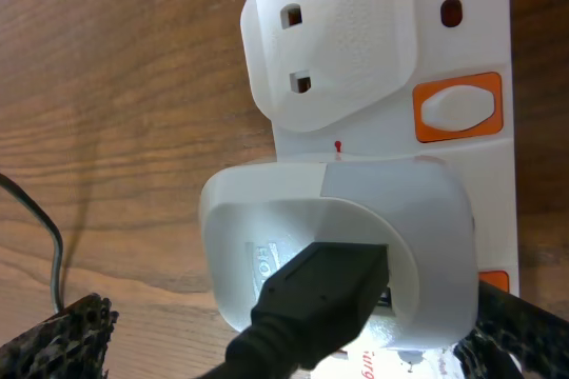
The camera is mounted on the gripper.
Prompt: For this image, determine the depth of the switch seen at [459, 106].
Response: Depth: 0.087m.

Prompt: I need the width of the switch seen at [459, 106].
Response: Around 0.011m across.

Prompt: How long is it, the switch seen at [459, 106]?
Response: Roughly 0.018m at its longest.

